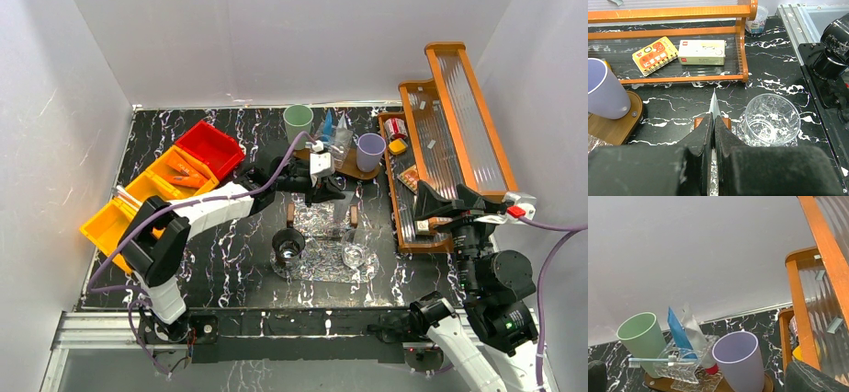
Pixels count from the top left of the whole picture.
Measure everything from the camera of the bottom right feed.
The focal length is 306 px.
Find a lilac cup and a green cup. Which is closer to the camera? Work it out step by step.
Lilac cup: at (738, 363), depth ≈ 47.7 cm
Green cup: at (642, 338), depth ≈ 59.0 cm
Compare the depths: 47.7 < 59.0
Closer to the camera: lilac cup
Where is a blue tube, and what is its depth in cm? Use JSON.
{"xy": [678, 330], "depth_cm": 58.6}
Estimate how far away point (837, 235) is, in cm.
35.3
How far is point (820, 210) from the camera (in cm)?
41.7
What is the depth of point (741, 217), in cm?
69.2
